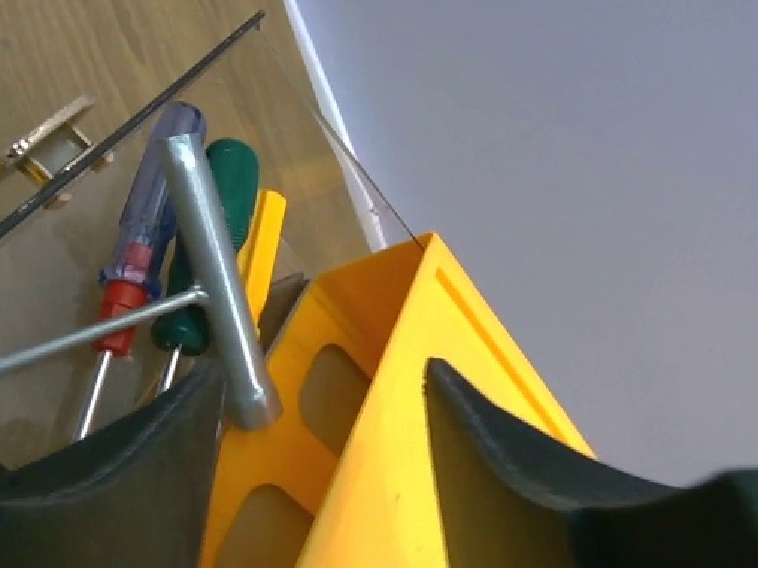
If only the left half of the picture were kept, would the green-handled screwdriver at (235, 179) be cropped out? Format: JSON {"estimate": "no"}
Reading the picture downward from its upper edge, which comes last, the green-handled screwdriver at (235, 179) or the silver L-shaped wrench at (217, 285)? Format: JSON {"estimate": "the silver L-shaped wrench"}
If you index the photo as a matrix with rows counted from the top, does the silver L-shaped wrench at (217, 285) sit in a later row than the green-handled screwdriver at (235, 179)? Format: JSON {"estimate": "yes"}
